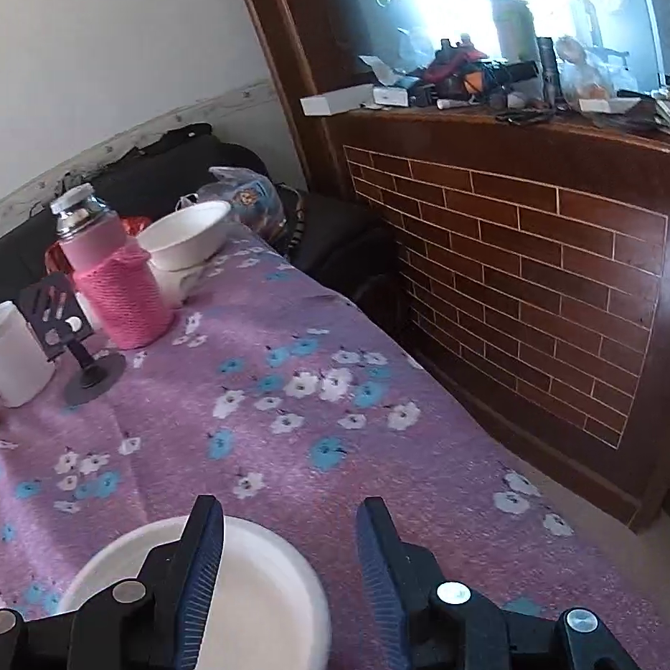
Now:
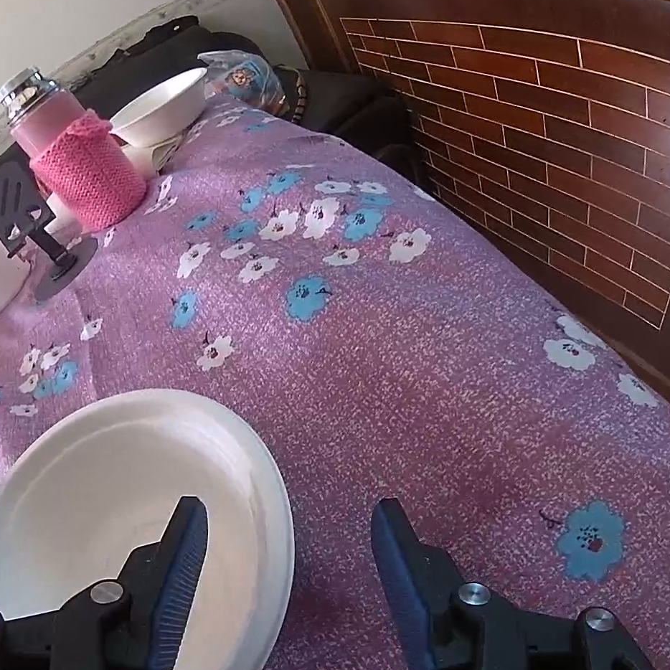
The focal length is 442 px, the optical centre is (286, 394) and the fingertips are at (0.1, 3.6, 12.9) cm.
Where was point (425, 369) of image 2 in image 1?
[411, 513]
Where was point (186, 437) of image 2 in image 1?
[235, 549]
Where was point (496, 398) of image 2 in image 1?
[458, 533]
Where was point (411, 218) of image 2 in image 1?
[405, 393]
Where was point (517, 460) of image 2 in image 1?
[470, 572]
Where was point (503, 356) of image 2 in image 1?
[465, 504]
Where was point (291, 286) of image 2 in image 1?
[315, 443]
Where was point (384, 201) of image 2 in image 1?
[385, 374]
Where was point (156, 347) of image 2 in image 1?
[196, 473]
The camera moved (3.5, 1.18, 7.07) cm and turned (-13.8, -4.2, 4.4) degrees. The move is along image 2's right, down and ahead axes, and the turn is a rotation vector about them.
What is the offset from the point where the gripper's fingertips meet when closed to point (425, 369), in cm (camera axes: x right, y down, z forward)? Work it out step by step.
Match in image 1: (411, 513)
Lens distortion: too large to triangulate
Depth: about 15.3 cm
Right of the camera: about 5.0 cm
Down from the camera: about -0.9 cm
From the fingertips = (right, down, depth) - fingertips = (5.0, -0.9, 15.3) - (0.1, 3.6, 12.9) = (4.9, -4.5, 2.4) cm
Would closing now pinch that exact spot? no
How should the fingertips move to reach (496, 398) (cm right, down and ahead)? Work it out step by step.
Match in image 1: (458, 533)
Lens distortion: too large to triangulate
Depth: about 13.5 cm
Right of the camera: about 7.0 cm
Down from the camera: about 0.1 cm
From the fingertips = (right, down, depth) - fingertips = (7.0, 0.1, 13.5) - (0.1, 3.6, 12.9) = (6.9, -3.5, 0.6) cm
Would closing now pinch that exact spot? no
